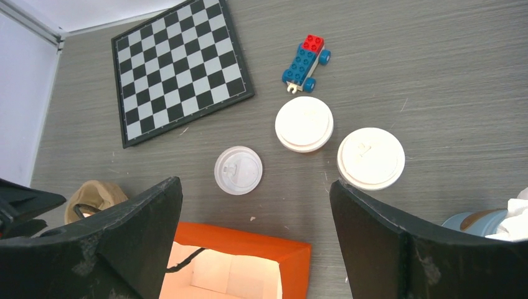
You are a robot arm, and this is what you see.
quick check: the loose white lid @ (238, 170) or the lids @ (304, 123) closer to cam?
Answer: the lids
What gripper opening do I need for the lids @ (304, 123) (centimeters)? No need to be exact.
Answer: 9 centimetres
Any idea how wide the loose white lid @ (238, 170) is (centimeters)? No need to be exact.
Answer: 9 centimetres
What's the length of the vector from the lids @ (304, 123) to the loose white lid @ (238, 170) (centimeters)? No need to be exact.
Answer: 17 centimetres
